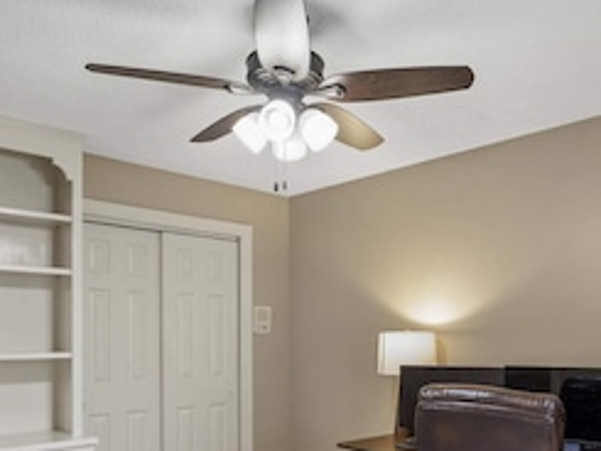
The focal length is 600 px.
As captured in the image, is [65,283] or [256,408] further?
[256,408]

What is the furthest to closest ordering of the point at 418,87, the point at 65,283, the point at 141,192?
the point at 141,192 → the point at 65,283 → the point at 418,87

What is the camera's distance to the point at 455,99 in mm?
2921

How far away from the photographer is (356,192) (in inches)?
168

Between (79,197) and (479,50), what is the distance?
2.12 metres

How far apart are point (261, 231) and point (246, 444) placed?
61.7 inches

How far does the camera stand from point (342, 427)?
405 centimetres

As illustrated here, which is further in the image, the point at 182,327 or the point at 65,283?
the point at 182,327

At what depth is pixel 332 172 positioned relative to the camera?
163 inches

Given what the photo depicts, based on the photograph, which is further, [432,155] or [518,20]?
[432,155]

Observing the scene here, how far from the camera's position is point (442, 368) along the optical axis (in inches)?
127

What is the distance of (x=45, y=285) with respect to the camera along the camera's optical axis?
3413mm

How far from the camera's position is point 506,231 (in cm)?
338

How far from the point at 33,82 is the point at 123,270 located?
138cm

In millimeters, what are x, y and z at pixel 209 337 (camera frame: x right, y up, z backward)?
(-623, -806, -4185)

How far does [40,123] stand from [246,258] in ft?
5.36

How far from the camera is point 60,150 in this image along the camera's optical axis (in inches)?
131

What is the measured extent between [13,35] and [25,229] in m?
1.26

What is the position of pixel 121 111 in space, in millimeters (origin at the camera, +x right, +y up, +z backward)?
(-849, 509, -3119)

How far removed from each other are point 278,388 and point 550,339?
6.97 ft

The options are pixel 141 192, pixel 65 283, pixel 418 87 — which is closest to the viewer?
pixel 418 87

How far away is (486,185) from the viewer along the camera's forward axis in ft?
11.6

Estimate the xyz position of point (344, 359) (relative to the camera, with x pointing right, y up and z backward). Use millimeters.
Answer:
(320, -959, -4135)
